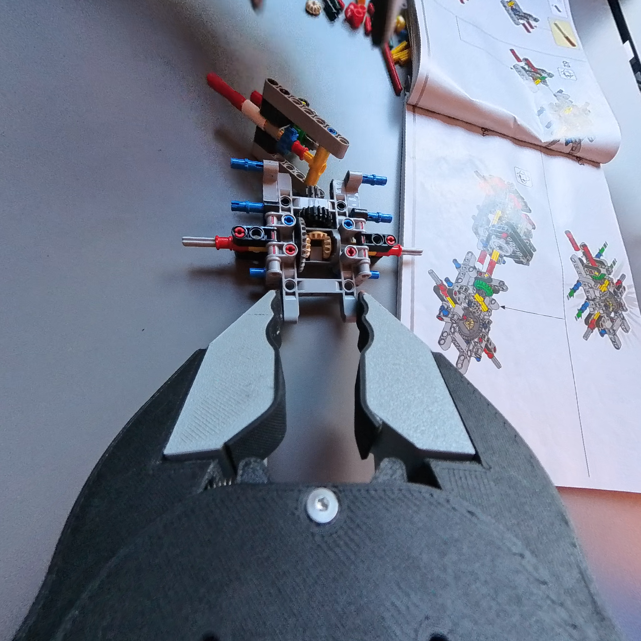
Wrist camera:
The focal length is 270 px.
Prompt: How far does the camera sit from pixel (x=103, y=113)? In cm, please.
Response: That's 15.8 centimeters.

